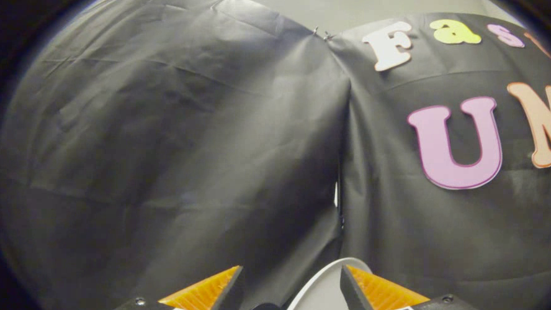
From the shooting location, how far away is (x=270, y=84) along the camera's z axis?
24.14 inches

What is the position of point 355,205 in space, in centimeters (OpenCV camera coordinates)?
(22.4, 16.1, 51.7)

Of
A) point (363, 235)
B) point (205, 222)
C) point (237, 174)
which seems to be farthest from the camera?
point (363, 235)

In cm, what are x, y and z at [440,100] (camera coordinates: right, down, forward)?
(49.1, -21.6, 43.6)

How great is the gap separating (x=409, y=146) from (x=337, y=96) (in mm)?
338

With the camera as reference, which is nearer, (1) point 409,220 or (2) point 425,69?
(1) point 409,220

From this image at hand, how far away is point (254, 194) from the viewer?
395mm

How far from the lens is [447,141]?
1.299ft

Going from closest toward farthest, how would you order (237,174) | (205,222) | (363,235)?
(205,222), (237,174), (363,235)

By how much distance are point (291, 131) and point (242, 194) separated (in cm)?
23.6

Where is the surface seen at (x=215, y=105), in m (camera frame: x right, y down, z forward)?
(-0.153, -0.144, 0.472)

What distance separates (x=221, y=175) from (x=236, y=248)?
0.165 m

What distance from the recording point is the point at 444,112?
1.370 ft

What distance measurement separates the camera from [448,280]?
252mm

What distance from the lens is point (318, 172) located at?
52.0 cm

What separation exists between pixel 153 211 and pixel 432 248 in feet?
2.101

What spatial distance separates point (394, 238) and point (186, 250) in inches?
19.84

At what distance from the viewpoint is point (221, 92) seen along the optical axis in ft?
1.645

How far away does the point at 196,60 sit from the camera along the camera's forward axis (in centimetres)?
48.5

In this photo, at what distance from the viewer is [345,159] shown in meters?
0.603

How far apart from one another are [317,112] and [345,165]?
21.2 centimetres

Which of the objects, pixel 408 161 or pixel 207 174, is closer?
pixel 207 174

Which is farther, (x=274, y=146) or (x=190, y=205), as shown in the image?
(x=274, y=146)
